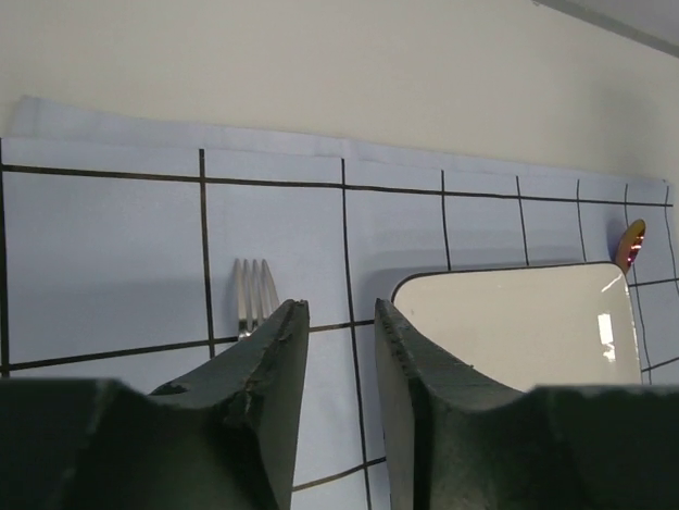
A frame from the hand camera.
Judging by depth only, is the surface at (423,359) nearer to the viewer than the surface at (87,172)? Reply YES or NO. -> YES
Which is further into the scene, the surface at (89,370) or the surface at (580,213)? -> the surface at (580,213)
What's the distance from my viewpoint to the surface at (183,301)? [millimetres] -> about 208 millimetres
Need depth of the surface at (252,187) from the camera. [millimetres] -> about 231 millimetres
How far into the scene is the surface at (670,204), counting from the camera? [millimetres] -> about 472 millimetres
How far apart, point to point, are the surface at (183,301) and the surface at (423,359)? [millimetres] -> about 150 millimetres
